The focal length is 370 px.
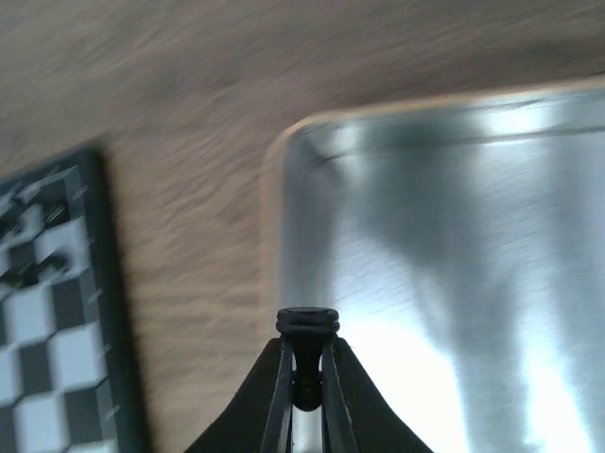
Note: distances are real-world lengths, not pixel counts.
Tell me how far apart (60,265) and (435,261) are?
21.2 centimetres

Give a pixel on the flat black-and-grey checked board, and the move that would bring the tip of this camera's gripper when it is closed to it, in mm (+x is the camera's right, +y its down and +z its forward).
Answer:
(57, 310), offset (-148, 17, 125)

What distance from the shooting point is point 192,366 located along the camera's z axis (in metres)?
0.21

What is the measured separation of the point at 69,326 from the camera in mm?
216

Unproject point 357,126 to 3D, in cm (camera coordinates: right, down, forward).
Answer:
(2.6, -4.6, 16.8)

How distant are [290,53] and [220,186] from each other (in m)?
0.09

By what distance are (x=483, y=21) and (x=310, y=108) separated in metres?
0.09

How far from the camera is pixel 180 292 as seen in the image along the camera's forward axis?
0.21 meters

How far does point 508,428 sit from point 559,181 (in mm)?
109

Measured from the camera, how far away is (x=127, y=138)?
0.24 m

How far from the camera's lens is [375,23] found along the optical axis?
19.3 centimetres

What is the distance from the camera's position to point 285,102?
205 millimetres

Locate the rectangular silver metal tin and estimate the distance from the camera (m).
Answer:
(445, 237), 0.171 m

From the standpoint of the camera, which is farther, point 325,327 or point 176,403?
point 176,403

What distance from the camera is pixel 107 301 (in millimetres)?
211

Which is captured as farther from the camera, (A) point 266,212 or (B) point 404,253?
(A) point 266,212

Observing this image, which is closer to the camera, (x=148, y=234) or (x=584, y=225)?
(x=584, y=225)

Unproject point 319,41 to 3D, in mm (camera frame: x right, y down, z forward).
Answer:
(11, -101, 201)

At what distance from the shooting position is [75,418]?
0.684ft
